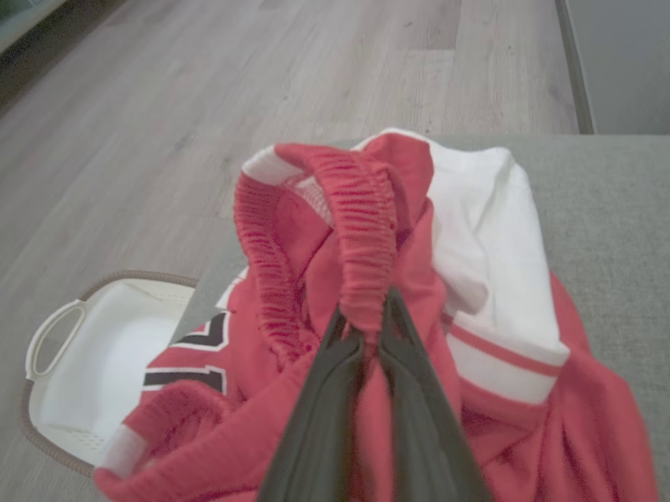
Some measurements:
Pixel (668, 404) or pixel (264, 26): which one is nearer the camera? Pixel (668, 404).
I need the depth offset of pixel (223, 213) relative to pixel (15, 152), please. -37.2 cm.
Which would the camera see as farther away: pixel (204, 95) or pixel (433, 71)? Pixel (204, 95).
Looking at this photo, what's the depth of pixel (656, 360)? 11.7 cm.
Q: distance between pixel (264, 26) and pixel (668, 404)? 145.0 cm.
